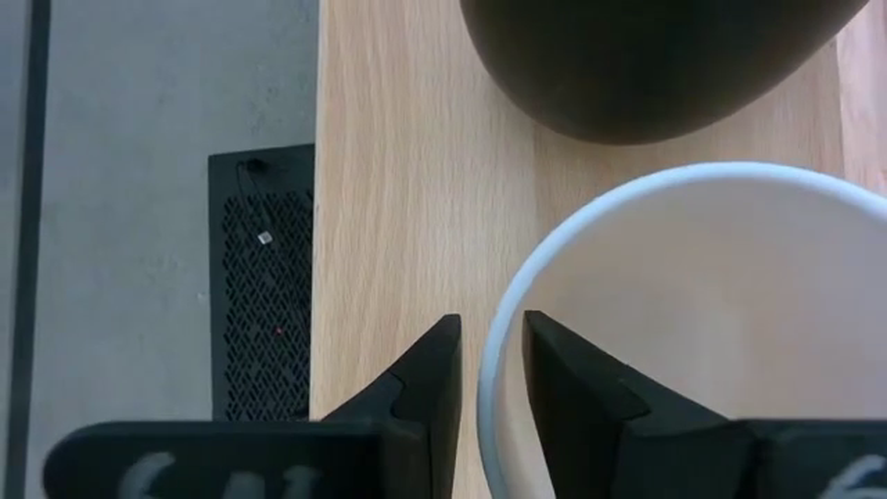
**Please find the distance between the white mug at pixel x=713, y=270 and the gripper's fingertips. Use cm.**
7.1

